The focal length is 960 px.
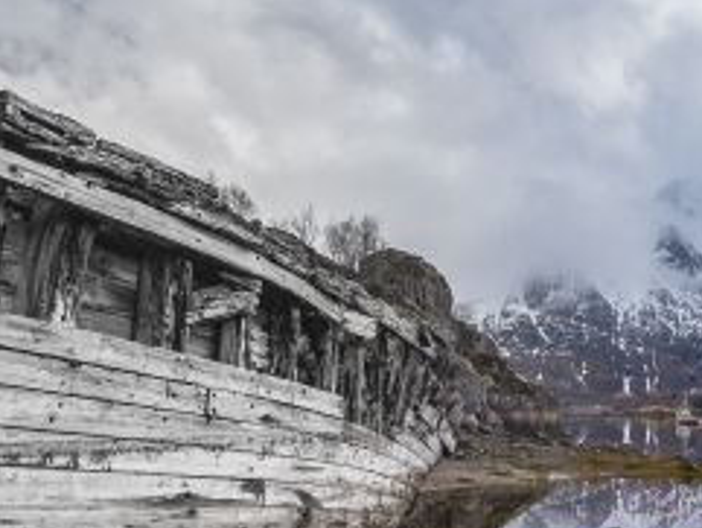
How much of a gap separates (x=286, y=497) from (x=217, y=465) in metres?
1.60

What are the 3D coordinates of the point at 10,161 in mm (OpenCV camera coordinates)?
(-3087, -901, 9129)

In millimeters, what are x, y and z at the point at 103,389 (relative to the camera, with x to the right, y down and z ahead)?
(-2330, 1211, 9239)

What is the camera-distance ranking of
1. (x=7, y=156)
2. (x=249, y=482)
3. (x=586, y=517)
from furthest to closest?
(x=586, y=517), (x=249, y=482), (x=7, y=156)

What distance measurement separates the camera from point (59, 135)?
383 inches

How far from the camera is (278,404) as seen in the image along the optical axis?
38.3 ft

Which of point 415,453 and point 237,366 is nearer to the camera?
point 237,366

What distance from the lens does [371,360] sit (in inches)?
720

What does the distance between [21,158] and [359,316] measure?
756 centimetres

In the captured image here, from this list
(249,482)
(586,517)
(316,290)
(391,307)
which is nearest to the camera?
(249,482)

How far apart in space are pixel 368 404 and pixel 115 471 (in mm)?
9183

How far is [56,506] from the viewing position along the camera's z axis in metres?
8.74

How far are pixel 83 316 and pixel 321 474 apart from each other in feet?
13.5

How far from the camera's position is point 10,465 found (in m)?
8.45

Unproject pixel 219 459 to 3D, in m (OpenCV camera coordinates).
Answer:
(-1.42, 2.15, 10.48)

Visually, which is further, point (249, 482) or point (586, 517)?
point (586, 517)

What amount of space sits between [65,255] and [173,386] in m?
1.68

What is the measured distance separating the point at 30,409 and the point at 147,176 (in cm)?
287

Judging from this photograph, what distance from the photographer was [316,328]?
49.7 feet

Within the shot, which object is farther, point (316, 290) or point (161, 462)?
point (316, 290)

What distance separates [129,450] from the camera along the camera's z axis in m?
9.43

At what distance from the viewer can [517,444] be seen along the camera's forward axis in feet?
223

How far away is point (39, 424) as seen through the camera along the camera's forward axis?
343 inches
